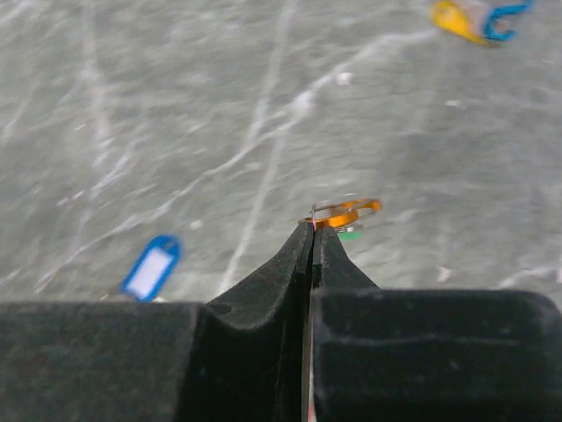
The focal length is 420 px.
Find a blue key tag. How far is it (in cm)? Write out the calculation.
Pixel: (146, 281)
Endpoints: (139, 258), (167, 277)
Size in pixels = sqrt((167 - 139)^2 + (277 - 258)^2) = 34 px
Real size: about 2.2 cm
Depth = focal length * real size / size in pixels = 420 * 2.2 / 34 = 27.2 cm
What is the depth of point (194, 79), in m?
0.290
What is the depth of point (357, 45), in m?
0.293
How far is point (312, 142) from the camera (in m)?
0.282
